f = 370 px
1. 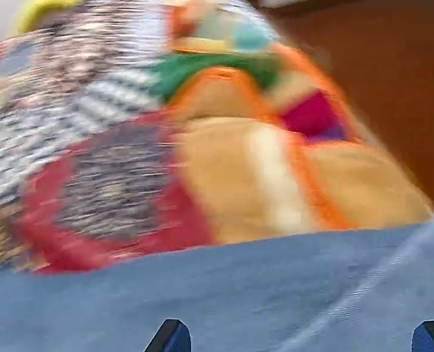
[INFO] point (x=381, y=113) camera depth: 92 cm
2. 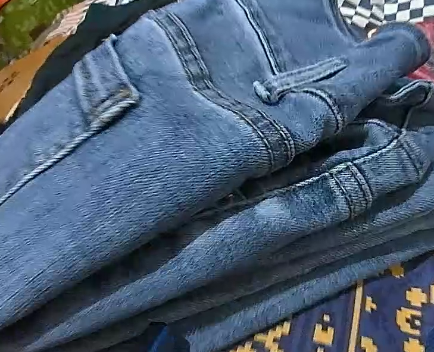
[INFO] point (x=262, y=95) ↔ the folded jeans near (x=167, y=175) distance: 4 cm
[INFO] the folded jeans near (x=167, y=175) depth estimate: 10 cm
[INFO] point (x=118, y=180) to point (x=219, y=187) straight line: 3 cm
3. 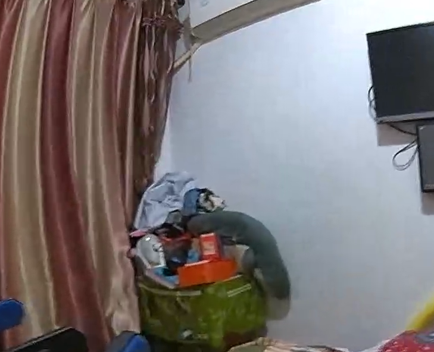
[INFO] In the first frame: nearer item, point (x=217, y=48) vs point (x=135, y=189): point (x=135, y=189)
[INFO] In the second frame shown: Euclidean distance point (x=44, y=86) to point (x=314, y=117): 45 cm
